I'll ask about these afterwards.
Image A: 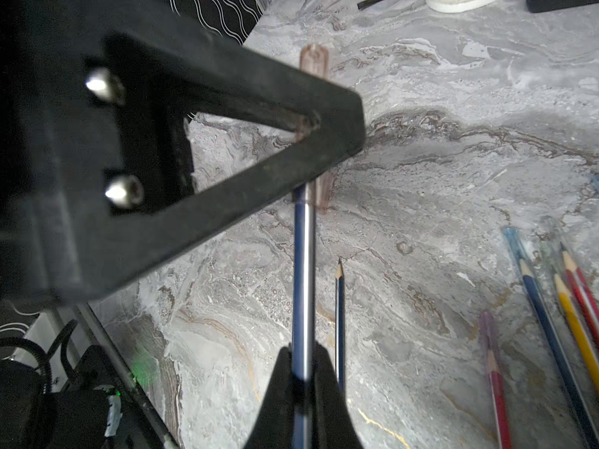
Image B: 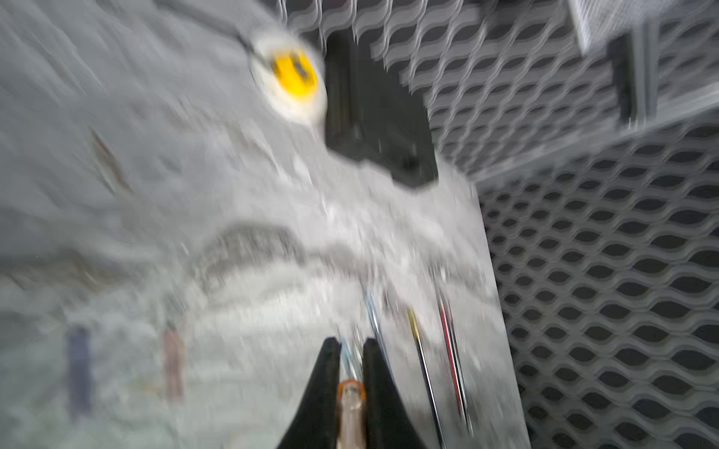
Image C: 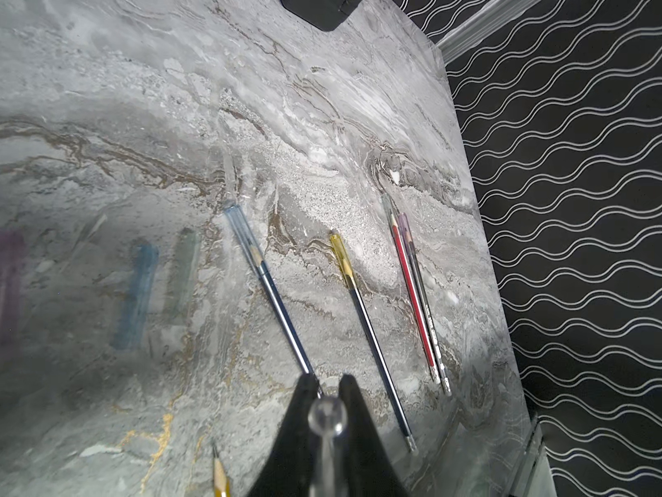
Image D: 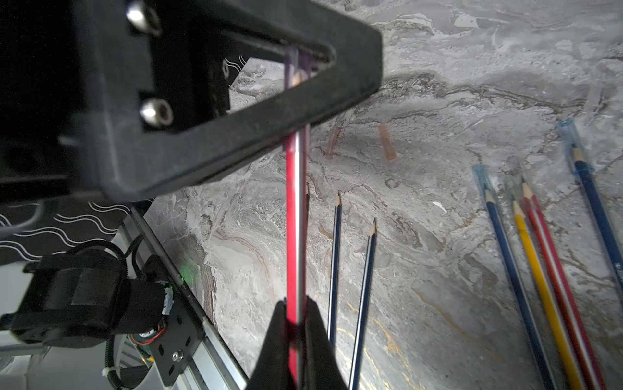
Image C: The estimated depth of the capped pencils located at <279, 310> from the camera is 7.3 inches.
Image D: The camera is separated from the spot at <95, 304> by 9.3 inches.
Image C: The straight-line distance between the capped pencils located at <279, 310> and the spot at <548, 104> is 23.9 inches.
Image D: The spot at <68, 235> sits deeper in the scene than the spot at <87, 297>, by 9.3 inches.
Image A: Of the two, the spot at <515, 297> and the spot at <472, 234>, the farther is the spot at <472, 234>.
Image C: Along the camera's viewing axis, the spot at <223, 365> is 6.4 inches out.
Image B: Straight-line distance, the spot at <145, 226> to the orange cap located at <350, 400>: 8.3 inches.
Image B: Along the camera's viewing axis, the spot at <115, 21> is 8.7 inches out.
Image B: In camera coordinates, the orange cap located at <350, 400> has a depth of 3.0 inches.
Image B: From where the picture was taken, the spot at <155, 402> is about 7.0 inches away.
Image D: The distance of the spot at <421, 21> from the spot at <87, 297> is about 21.1 inches.
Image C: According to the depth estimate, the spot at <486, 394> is 15.5 inches from the camera.
